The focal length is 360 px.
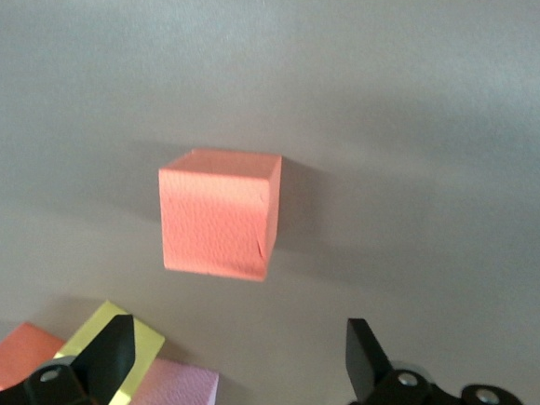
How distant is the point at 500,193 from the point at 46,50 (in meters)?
0.311

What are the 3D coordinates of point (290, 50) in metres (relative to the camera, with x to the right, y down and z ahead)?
(0.012, -0.092, 0.217)

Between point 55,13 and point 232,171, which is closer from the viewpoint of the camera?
point 232,171

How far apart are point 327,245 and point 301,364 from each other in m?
0.112

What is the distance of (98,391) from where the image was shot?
11.9 centimetres

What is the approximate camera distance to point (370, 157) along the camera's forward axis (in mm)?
233

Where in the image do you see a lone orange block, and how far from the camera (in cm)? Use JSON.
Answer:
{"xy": [219, 213], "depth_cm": 19.3}

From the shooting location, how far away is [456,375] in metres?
0.283

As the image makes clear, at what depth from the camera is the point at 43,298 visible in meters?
0.310

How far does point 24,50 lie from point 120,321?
0.206 m

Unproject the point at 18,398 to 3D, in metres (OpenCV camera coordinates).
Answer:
(-0.072, 0.056, 0.101)

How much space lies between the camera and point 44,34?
0.760 ft

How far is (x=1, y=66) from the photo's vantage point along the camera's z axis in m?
0.243

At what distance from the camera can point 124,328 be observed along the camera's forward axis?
14.0 centimetres

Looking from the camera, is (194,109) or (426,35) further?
(194,109)

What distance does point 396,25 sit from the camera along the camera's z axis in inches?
8.11

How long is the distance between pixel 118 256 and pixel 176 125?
11.9cm

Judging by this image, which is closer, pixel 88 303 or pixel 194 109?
pixel 194 109
